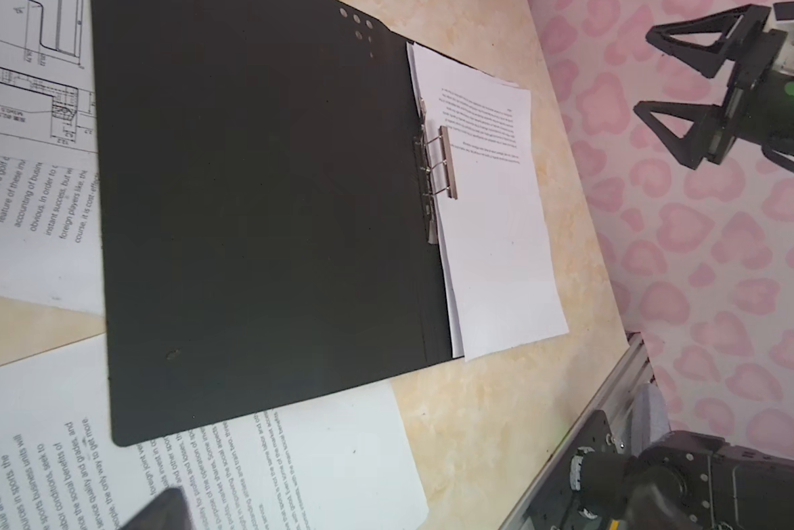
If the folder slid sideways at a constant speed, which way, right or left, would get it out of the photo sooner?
left
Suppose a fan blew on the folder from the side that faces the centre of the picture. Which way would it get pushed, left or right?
left
